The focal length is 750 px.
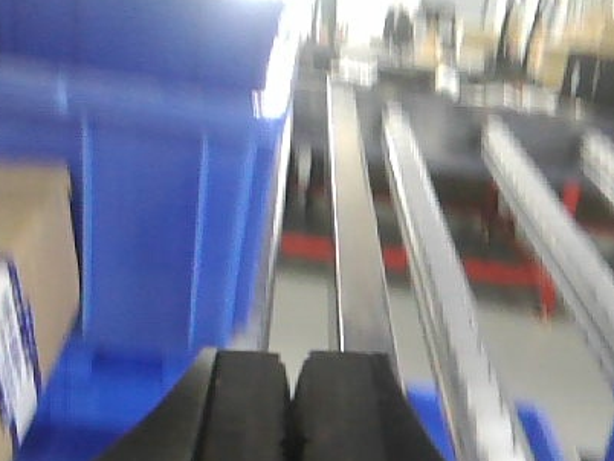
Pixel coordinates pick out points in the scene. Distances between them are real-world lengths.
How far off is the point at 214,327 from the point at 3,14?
1.736ft

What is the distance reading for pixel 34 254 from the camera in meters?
0.358

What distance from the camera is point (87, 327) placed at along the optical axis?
45.5 cm

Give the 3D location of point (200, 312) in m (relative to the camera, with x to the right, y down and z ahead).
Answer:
(-0.064, 0.049, 0.449)

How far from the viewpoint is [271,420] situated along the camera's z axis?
9.8 cm

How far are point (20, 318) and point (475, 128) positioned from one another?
86.5 centimetres

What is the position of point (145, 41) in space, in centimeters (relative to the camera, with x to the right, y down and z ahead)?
(-17.6, -20.6, 82.2)

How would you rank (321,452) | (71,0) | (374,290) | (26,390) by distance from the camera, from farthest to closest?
1. (71,0)
2. (374,290)
3. (26,390)
4. (321,452)

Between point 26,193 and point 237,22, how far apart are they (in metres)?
0.485

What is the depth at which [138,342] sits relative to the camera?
18.33 inches

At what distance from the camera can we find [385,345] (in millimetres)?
511

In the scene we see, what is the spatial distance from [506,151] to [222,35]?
420 mm

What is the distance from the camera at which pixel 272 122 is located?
0.392 metres

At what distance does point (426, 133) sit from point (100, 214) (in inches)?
29.02

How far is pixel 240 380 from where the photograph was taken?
4.24 inches

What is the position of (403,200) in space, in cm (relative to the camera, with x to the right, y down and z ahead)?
(10.5, -3.2, 82.8)

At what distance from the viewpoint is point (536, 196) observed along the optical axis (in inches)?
34.05

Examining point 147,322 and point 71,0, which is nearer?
point 147,322

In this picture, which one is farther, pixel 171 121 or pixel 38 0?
pixel 38 0

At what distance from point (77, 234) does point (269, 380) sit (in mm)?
330

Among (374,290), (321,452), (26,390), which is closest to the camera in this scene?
(321,452)

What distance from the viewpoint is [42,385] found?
0.387m
